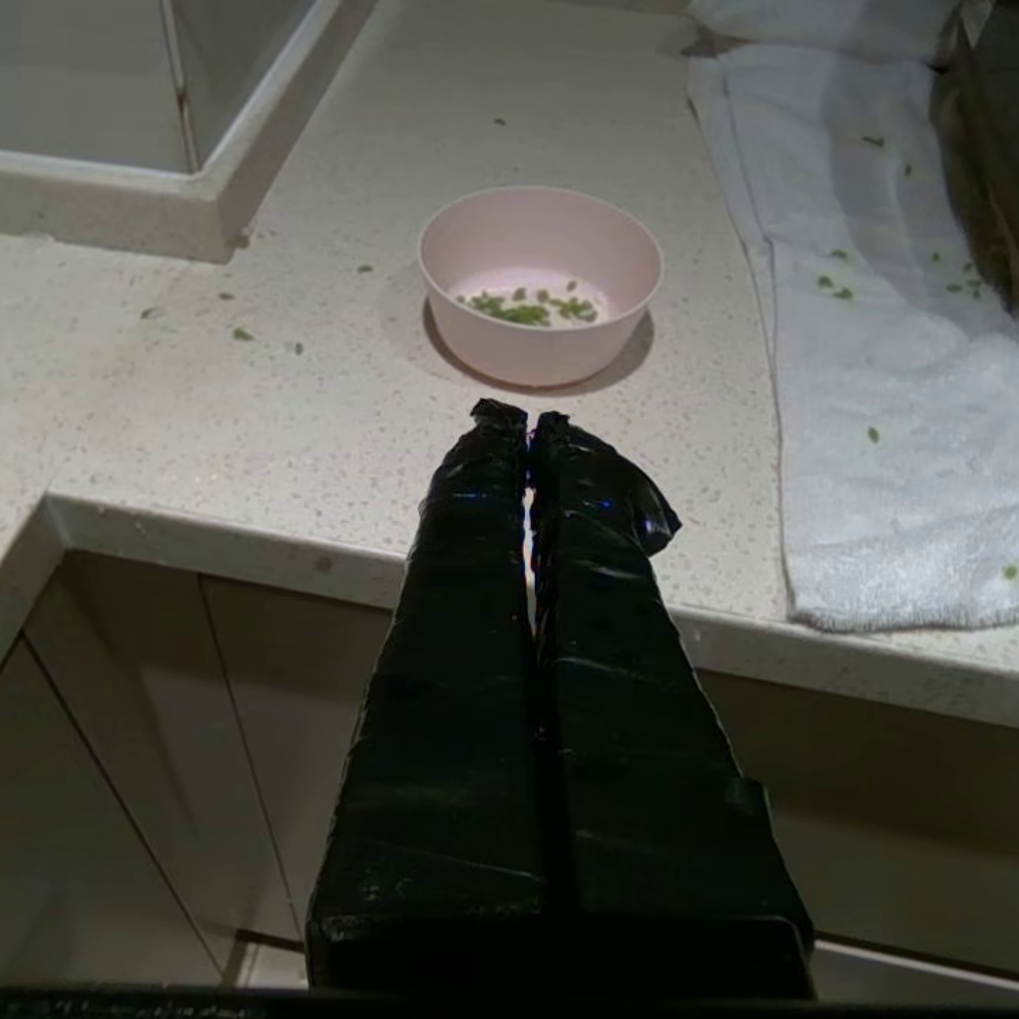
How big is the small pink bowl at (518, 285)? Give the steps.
True size ≈ 11.4 cm
Endpoints: (428, 285), (657, 285)
Size in pixels = 657 - 428 = 229 px
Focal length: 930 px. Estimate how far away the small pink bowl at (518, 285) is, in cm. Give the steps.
Distance from the camera = focal length * true size / size in pixels = 930 * 11.4 / 229 = 46.3 cm
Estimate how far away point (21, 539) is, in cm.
39.0
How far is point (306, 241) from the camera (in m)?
0.523
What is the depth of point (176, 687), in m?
0.557
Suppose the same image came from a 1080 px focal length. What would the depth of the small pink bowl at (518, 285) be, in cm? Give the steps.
Distance from the camera = focal length * true size / size in pixels = 1080 * 11.4 / 229 = 53.8 cm
